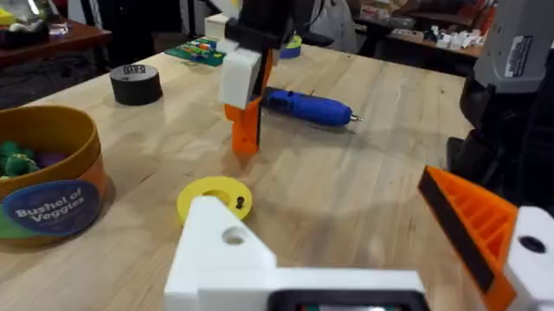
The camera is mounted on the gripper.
Estimate, in the real 3D scene, the distance from the spot at (154,46) to the spot at (418,241).
=> About 219.2 cm
20 cm: is the spot at (418,241) farther than that from the camera? (yes/no)
=> Yes
camera to the spot at (170,90) longer than camera to the spot at (352,134)? (yes/no)
=> Yes
please estimate depth for the spot at (38,26)
=> About 108.9 cm
In this picture, how far from the camera is the spot at (154,46)?
=> About 213.1 cm
which one is more distant the spot at (372,180) or the spot at (136,123)
=> The spot at (136,123)
